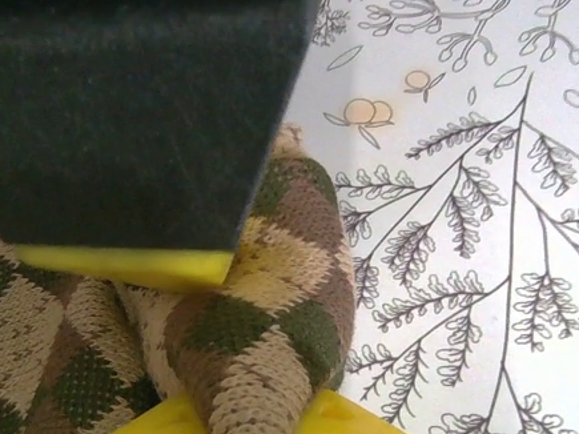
| point (x=547, y=404) z-depth | 11.1 centimetres. |
| measured depth of point (x=393, y=302) | 12.3 centimetres. |
| point (x=503, y=155) observed depth | 14.2 centimetres. |
| measured depth of point (x=151, y=249) | 7.1 centimetres. |
| point (x=115, y=123) depth | 5.8 centimetres. |
| camera proximity point (x=289, y=421) vs point (x=523, y=29) | Point (x=289, y=421). |
